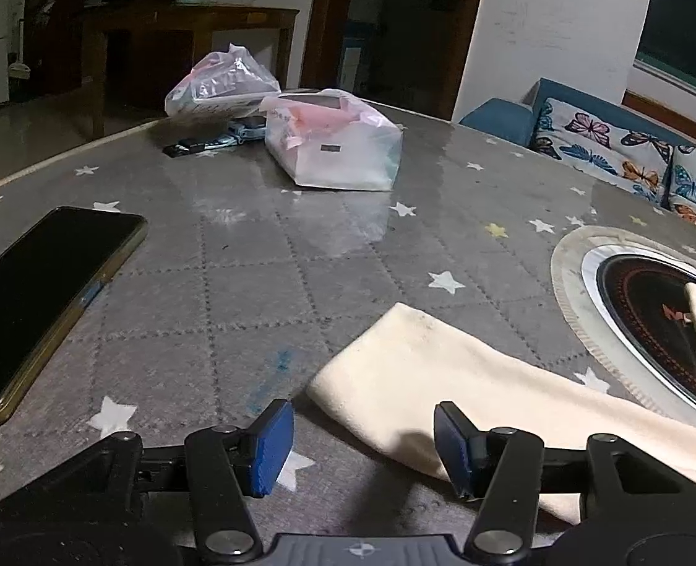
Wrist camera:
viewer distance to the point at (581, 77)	71.2 inches
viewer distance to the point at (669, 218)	20.1 inches
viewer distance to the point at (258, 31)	89.0 inches
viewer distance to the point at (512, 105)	67.9 inches
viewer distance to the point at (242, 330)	8.5 inches
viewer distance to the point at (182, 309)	8.6 inches
